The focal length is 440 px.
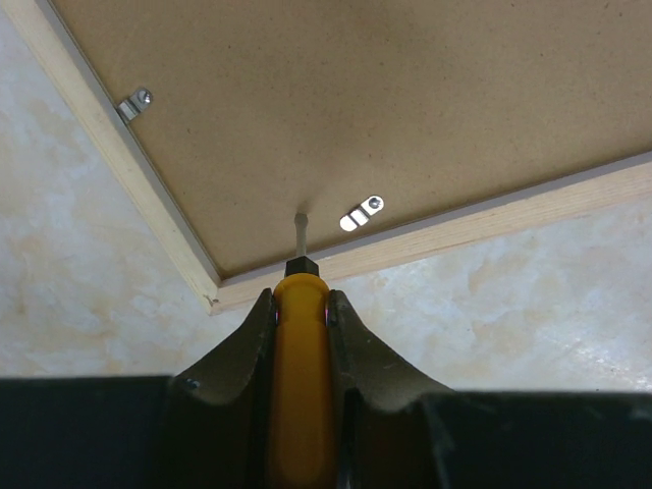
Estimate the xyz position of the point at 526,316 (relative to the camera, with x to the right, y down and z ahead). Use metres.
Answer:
(0.103, 0.037, 0.230)

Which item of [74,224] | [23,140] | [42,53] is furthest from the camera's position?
[74,224]

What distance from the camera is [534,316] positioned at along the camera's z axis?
22.9 cm

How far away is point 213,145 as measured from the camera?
0.642 feet

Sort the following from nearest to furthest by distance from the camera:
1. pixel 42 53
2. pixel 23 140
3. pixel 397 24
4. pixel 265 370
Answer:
pixel 265 370, pixel 397 24, pixel 42 53, pixel 23 140

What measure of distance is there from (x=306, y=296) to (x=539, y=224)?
111mm

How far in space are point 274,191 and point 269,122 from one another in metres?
0.032

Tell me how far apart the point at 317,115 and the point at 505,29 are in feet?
0.246

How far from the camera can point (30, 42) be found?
18.0 cm

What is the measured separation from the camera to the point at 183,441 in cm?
3.8

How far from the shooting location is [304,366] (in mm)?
104

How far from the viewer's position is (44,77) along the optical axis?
197 millimetres

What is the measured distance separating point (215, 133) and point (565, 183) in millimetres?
146

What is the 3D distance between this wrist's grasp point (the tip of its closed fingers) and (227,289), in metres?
0.085

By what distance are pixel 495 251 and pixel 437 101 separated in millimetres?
81

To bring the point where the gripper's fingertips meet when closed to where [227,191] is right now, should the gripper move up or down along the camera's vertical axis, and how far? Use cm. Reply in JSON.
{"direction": "up", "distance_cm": 4.5}

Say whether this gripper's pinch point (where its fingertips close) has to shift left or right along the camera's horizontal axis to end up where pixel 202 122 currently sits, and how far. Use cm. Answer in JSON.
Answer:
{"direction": "left", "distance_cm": 4.8}

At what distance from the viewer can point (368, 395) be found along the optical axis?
67mm

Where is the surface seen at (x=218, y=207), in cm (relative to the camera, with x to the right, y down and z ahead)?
(-5.2, -1.8, 21.2)

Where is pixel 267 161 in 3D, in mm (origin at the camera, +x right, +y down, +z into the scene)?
(-26, -37, 196)

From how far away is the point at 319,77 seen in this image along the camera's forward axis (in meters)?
0.174

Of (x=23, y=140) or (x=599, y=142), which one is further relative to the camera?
(x=23, y=140)

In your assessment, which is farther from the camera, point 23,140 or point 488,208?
point 23,140

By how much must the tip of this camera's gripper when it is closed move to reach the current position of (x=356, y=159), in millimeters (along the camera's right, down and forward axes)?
(20, -56, 41)

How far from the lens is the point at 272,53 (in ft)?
0.563

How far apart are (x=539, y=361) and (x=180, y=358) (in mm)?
214

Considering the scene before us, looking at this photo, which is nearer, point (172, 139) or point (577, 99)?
point (577, 99)
